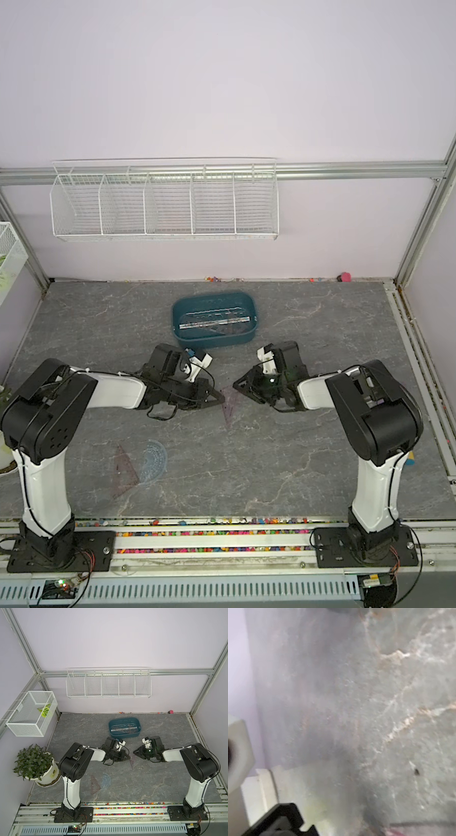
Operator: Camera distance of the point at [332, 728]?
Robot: 208 mm
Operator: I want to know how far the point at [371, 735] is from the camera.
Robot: 149 mm
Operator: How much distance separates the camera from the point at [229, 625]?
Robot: 671 mm
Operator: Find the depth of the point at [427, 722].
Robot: 102 mm
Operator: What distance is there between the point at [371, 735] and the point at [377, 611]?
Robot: 56 mm
